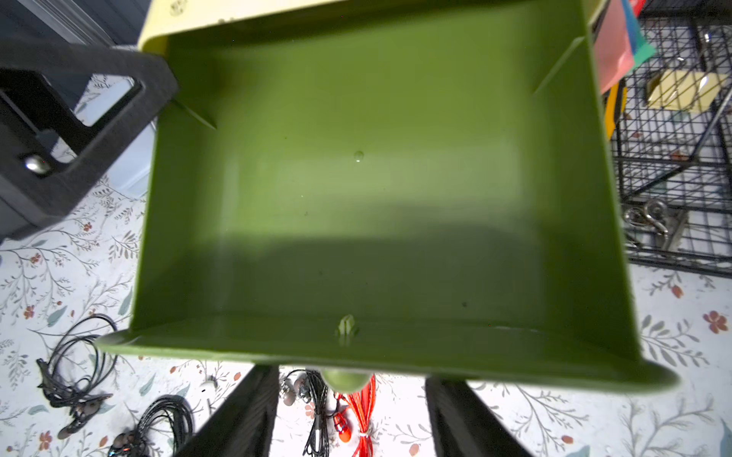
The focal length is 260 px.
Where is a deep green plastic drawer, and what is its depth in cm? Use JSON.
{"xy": [357, 198], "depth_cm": 14.0}
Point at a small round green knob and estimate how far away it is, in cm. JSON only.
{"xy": [344, 381], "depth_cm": 10.2}
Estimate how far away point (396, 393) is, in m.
0.25
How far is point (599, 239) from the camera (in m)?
0.09
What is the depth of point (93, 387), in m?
0.31
